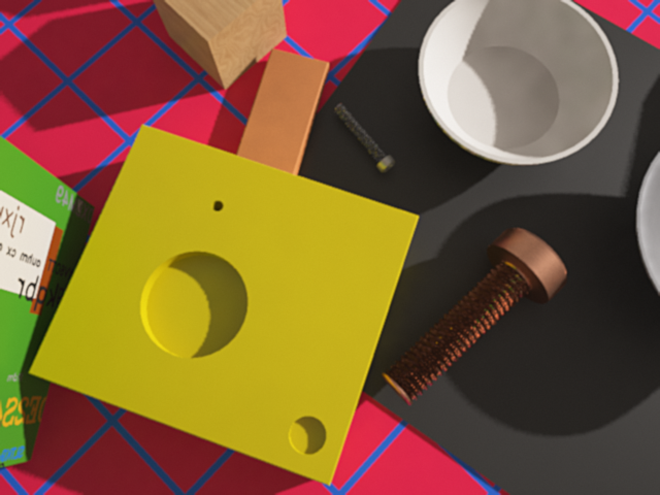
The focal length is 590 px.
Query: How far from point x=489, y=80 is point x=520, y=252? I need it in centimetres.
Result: 10.7 cm
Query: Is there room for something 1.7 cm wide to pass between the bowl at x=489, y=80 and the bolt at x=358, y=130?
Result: yes
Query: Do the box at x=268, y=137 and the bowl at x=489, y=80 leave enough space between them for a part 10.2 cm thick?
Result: no
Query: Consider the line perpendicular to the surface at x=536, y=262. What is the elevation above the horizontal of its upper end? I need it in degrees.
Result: 87 deg
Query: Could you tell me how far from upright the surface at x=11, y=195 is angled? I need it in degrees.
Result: 0 deg
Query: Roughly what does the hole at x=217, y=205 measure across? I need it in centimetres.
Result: 0.6 cm
